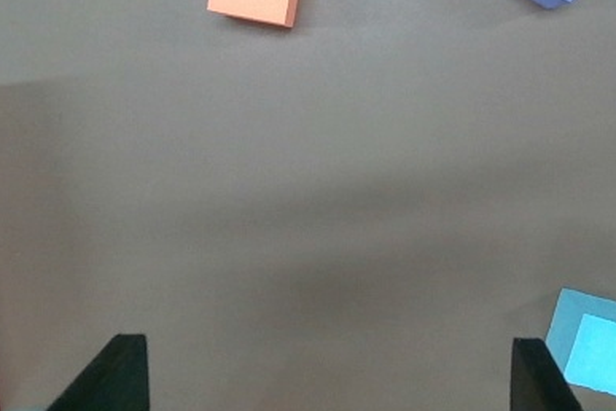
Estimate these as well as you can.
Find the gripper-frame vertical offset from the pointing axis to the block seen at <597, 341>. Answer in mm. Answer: 150 down
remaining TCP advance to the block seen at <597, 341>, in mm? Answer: 326
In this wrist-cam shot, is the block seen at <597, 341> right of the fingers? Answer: Yes
